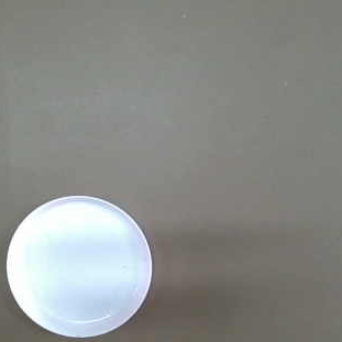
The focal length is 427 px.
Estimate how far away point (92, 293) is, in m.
0.562
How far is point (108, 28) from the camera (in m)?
0.518
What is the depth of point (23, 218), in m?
0.552
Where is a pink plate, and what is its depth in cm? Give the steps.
Location: (78, 266)
Edges: (7, 266), (152, 266)
Span in pixels = 152 − 7 = 145 px
Actual span ≈ 18.6 cm
Depth = focal length × actual span / span in pixels = 427 × 18.6 / 145 = 54.8 cm
